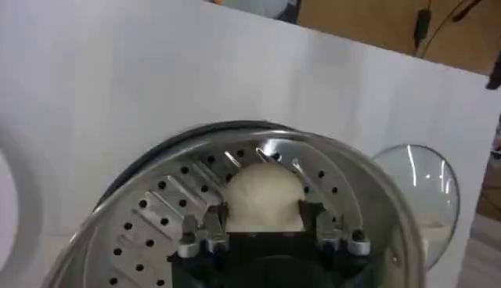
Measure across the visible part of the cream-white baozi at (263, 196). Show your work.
Physical span ≈ 6.6 cm
Endpoints: (225, 197), (304, 196)
Span in the image = sqrt((304 - 225)^2 + (197 - 196)^2) = 79 px
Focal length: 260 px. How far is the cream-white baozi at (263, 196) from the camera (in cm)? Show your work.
Distance = focal length * physical span / span in the image = 260 * 6.6 / 79 = 21.7 cm
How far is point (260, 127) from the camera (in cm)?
21.7
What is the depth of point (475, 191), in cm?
52.7
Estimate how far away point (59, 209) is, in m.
0.33
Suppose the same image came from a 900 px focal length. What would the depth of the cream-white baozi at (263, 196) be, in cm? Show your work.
Distance = focal length * physical span / span in the image = 900 * 6.6 / 79 = 75.2 cm
